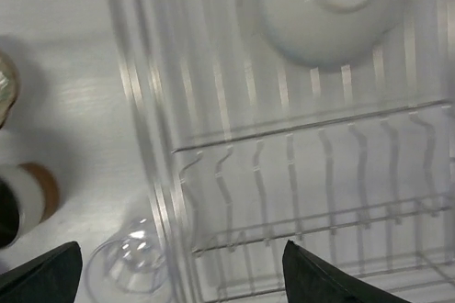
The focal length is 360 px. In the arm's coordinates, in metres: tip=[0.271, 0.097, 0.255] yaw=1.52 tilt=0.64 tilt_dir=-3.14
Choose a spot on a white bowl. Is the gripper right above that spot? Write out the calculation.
White bowl: at (324, 27)
Spot straight below the gripper: (200, 169)
Offset right in the picture ≈ 0.101 m
Offset up in the picture ≈ 0.124 m
Picture right, in the arm's axes = (cos(yaw), sin(yaw)) = (cos(1.52), sin(1.52)) = (0.051, 0.999)
Picture up, in the arm's axes = (-sin(yaw), cos(yaw)) = (-0.999, 0.051)
Move = offset right × picture right + offset up × picture up = 0.101 × (0.051, 0.999) + 0.124 × (-0.999, 0.051) = (-0.119, 0.107) m
Goal = tip + move = (0.271, 0.097) + (-0.119, 0.107) = (0.152, 0.204) m
Length of the move = √((-0.119)² + 0.107²) = 0.160 m
Lined up (within 0.02 m)? 0.160 ≥ 0.02, so no
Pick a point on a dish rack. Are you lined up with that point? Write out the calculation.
Dish rack: at (347, 162)
Spot straight below the gripper: (200, 169)
Offset right in the picture ≈ 0.159 m
Offset up in the picture ≈ 0.008 m
Picture right, in the arm's axes = (cos(yaw), sin(yaw)) = (cos(1.52), sin(1.52)) = (0.051, 0.999)
Picture up, in the arm's axes = (-sin(yaw), cos(yaw)) = (-0.999, 0.051)
Move = offset right × picture right + offset up × picture up = 0.159 × (0.051, 0.999) + 0.008 × (-0.999, 0.051) = (0.000, 0.159) m
Goal = tip + move = (0.271, 0.097) + (0.000, 0.159) = (0.271, 0.256) m
Length of the move = √(0.000² + 0.159²) = 0.159 m
Lined up (within 0.02 m)? 0.159 ≥ 0.02, so no
